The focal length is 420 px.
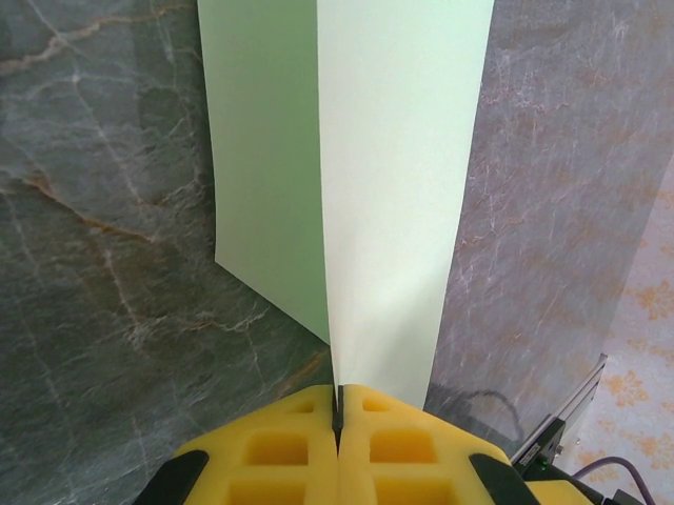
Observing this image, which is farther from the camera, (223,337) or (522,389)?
(522,389)

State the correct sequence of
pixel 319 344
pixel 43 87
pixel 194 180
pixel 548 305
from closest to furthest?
pixel 43 87 < pixel 194 180 < pixel 319 344 < pixel 548 305

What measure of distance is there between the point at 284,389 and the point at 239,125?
7.8 cm

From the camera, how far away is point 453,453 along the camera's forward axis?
6.2cm

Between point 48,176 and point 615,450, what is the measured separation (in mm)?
804

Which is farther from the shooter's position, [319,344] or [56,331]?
[319,344]

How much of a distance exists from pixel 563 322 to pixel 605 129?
0.538 feet

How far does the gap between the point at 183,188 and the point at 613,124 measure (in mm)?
309

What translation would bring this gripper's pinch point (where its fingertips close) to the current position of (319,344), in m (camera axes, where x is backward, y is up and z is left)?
(-0.035, 0.006, 0.005)

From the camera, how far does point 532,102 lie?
183 mm

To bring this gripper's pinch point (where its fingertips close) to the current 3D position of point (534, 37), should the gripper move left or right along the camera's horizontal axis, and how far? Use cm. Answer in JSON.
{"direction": "right", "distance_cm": 8.1}

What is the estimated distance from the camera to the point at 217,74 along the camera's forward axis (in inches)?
3.07

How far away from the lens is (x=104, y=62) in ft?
0.221

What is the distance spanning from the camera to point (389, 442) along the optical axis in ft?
0.233

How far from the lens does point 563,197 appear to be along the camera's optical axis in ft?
0.830

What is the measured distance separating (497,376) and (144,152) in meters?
0.258

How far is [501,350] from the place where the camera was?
25.7 centimetres

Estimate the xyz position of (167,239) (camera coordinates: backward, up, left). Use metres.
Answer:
(-0.084, 0.003, 0.033)

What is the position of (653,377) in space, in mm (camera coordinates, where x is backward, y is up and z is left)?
(-588, -177, -461)

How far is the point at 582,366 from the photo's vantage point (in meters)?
0.493

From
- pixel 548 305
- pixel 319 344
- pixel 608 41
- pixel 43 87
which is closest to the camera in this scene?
pixel 43 87

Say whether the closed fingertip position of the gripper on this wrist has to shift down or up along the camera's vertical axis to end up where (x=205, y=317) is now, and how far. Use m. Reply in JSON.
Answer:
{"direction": "up", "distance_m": 0.020}

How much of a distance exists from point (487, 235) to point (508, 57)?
0.075 metres

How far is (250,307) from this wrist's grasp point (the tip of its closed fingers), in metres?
0.032

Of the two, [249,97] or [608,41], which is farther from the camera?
[608,41]

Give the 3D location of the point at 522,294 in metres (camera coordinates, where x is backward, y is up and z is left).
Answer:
(-0.253, -0.025, -0.117)

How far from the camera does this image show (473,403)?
24.9cm
